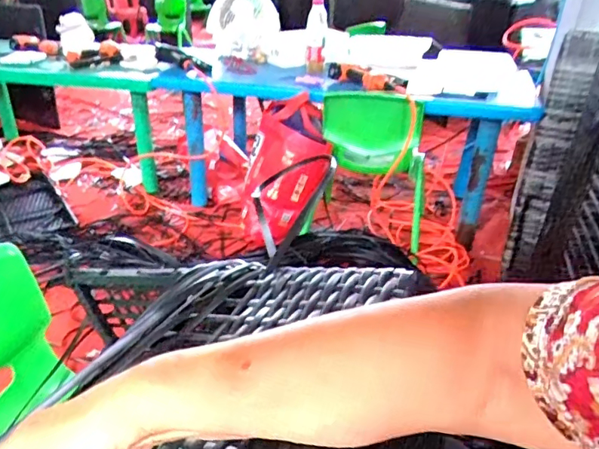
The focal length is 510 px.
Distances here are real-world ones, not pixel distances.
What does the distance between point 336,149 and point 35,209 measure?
1.086m

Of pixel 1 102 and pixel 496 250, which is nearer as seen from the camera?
pixel 496 250

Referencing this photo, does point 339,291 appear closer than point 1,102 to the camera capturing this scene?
Yes

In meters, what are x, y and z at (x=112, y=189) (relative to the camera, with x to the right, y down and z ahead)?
(-0.733, -0.137, 1.949)

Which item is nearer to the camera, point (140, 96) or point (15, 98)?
point (140, 96)

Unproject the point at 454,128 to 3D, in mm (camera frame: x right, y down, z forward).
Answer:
(668, -415, 2253)

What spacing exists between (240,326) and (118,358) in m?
0.118

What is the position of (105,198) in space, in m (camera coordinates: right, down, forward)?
(-0.737, -0.099, 1.895)

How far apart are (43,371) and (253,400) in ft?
1.917

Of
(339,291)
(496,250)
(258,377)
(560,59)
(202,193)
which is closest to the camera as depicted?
(258,377)

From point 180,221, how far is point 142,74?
0.523 meters

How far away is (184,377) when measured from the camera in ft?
0.980

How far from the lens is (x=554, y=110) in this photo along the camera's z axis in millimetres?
1358

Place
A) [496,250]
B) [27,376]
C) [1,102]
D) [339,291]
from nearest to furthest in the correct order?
[339,291]
[27,376]
[496,250]
[1,102]

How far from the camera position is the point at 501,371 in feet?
0.944

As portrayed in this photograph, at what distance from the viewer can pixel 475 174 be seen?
4.885ft

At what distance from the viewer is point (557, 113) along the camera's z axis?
134.9 cm

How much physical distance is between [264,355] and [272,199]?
1243mm

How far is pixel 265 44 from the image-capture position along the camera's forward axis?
1862 mm

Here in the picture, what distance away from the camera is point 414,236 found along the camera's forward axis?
1658mm

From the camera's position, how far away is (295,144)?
145.9 cm

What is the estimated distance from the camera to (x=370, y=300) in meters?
0.439

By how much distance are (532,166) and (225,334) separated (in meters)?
1.186
